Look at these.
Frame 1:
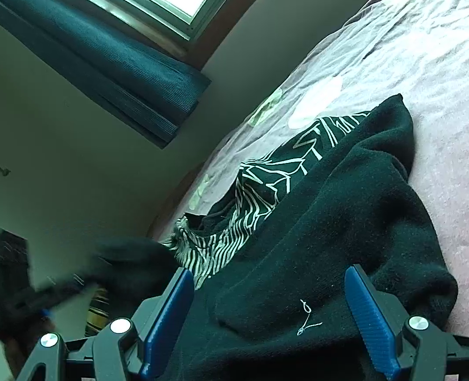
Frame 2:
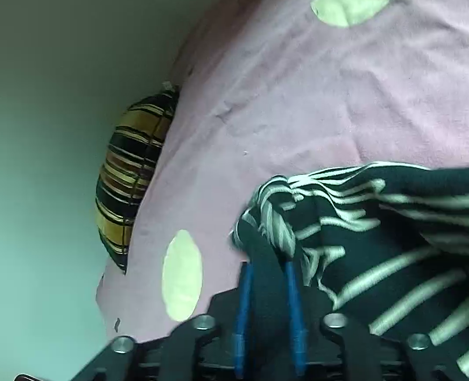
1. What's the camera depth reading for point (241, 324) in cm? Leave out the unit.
7.4
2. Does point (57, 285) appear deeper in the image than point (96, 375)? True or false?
True.
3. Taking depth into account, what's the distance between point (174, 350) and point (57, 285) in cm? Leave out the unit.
92.8
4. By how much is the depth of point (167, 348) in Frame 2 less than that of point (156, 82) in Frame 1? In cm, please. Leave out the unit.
65.5
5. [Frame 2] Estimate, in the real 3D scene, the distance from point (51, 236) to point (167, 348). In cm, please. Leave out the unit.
88.3
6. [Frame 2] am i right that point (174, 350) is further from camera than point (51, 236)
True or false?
False.
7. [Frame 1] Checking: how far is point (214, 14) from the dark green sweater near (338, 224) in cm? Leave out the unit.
75.9
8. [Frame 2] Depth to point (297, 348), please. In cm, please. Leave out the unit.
6.3
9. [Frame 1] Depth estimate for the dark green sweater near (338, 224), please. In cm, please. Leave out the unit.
13.1
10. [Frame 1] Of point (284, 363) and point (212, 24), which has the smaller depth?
point (284, 363)
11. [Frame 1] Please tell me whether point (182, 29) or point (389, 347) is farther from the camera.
point (182, 29)
